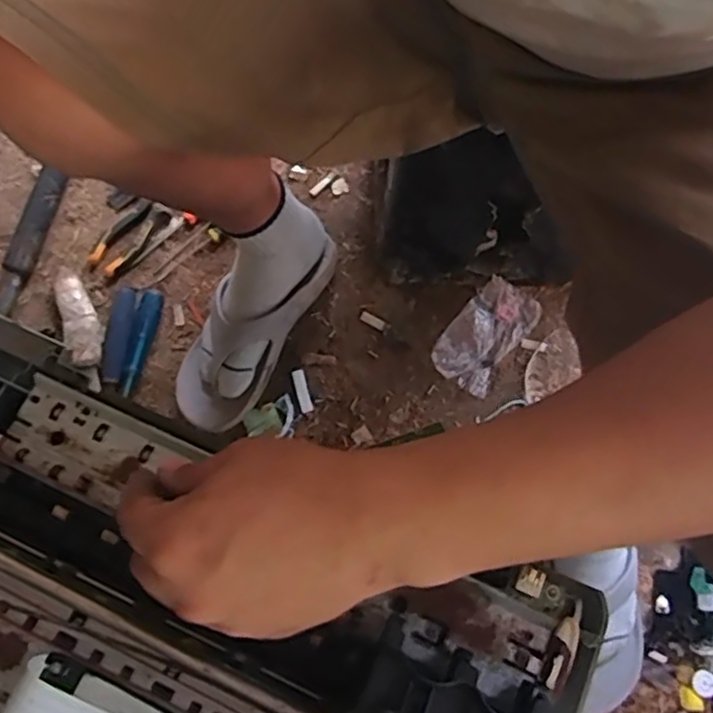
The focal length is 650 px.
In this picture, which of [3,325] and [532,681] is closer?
[532,681]

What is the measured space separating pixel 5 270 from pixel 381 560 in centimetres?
71.9

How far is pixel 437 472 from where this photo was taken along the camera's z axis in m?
0.23

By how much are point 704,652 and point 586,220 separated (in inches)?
21.66

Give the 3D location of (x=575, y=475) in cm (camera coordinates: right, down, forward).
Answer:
(7.4, 4.0, 21.9)

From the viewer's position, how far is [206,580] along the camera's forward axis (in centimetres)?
24.4

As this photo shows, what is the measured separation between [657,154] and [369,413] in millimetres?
494

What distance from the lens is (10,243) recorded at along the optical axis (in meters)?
0.79

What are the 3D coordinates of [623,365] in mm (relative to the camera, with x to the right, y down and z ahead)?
(104, 3, 253)

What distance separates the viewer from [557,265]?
0.75 metres

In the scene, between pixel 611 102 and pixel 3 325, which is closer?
pixel 611 102

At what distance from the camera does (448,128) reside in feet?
1.57

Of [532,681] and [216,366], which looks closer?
[532,681]

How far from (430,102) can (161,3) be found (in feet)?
0.64

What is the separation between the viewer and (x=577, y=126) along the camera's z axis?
0.37 m

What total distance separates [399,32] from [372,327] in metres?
0.43

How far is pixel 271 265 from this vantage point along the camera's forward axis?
0.70 m

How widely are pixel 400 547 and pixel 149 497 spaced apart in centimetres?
11.2

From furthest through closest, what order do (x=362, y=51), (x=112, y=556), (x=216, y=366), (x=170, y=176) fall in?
(x=216, y=366), (x=170, y=176), (x=362, y=51), (x=112, y=556)

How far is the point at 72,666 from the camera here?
0.31m

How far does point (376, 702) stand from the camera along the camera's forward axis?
0.902 ft

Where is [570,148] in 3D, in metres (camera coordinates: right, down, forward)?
(0.122, -0.119, 0.370)

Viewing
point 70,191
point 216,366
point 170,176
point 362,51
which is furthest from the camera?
point 70,191
